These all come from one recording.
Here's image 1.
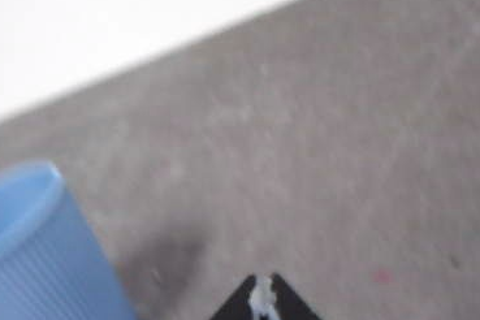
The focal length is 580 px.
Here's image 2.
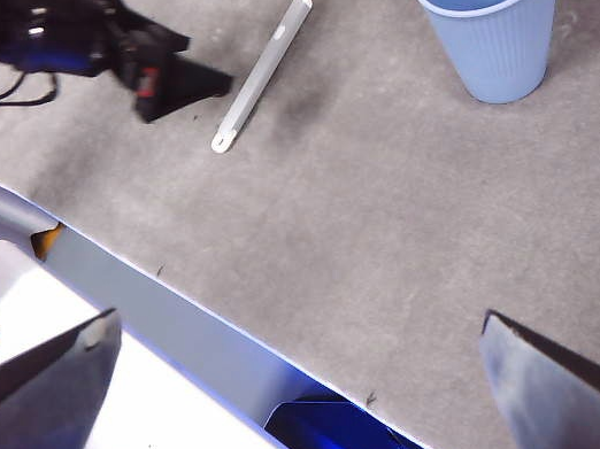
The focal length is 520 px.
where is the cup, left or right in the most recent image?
right

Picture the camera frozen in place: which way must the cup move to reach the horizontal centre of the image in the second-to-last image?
right

